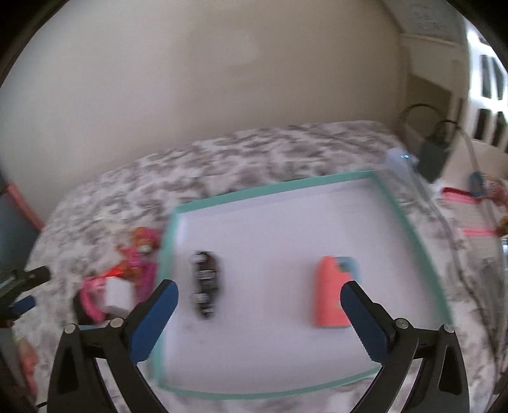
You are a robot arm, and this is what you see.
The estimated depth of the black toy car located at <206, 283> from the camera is 17.8 centimetres.
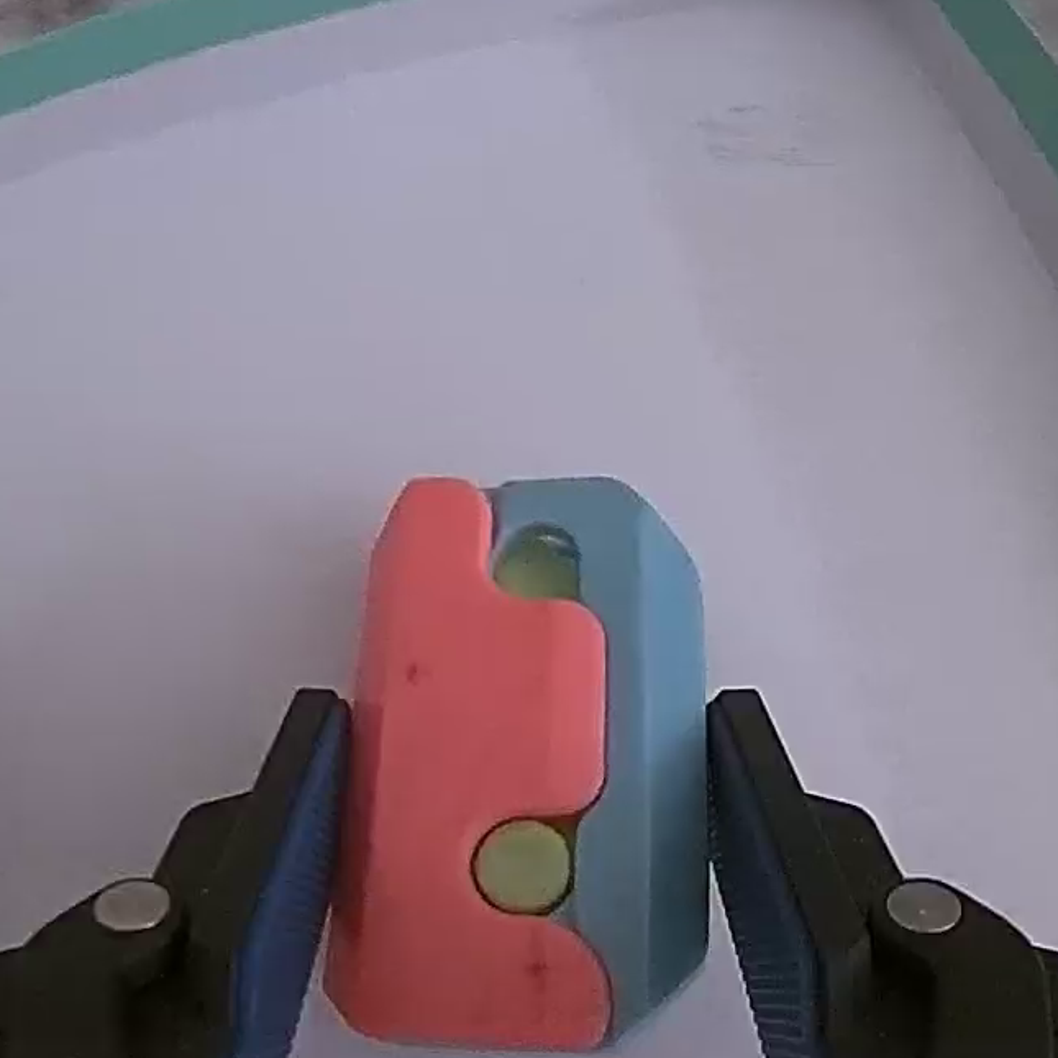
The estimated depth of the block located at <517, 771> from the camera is 10.4 centimetres.
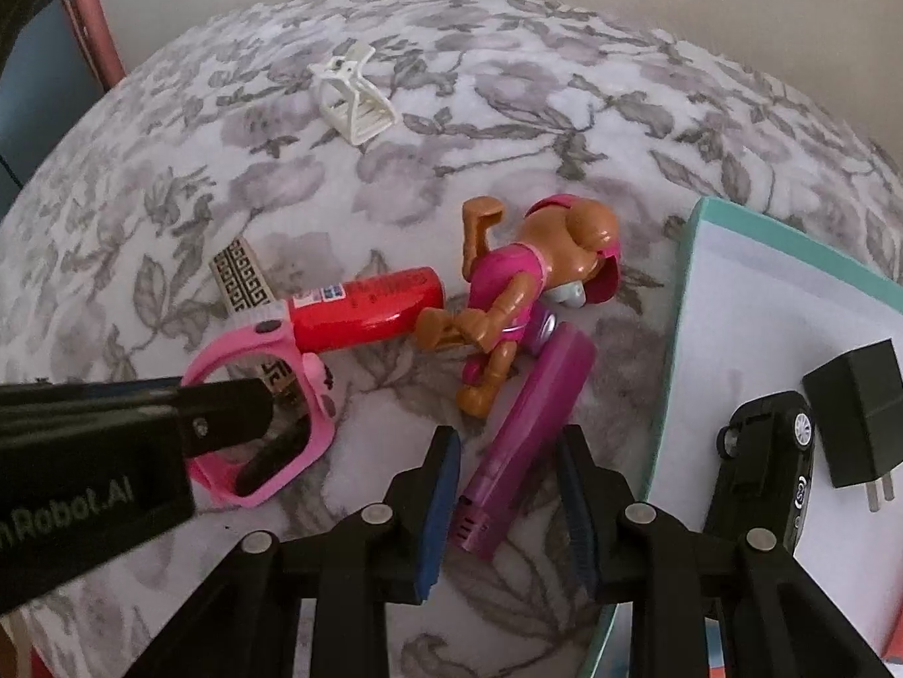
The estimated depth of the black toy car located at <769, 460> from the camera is 9.8 centimetres.
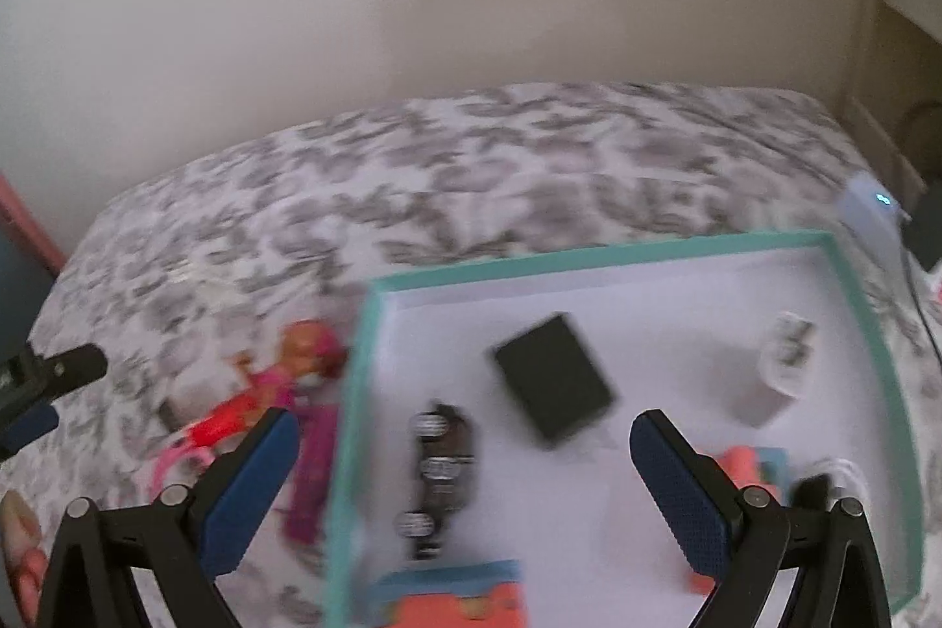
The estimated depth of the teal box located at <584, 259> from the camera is 20.5 centimetres.
